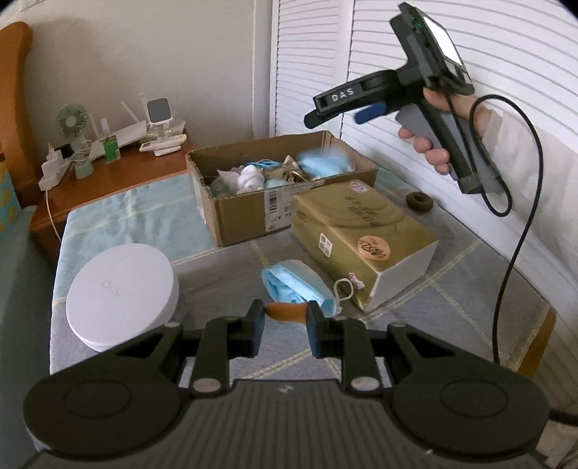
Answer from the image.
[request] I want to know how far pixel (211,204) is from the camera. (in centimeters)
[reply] The camera is 25.6 centimeters from pixel (211,204).
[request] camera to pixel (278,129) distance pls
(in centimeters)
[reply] Approximately 92.9 centimeters.
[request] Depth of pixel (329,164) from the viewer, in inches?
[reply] Roughly 13.8 inches from the viewpoint.
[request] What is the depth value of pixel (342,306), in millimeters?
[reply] Depth: 243 millimeters.
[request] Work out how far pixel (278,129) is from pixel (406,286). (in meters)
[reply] Around 0.828 meters.
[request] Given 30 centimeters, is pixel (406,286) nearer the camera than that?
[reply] yes
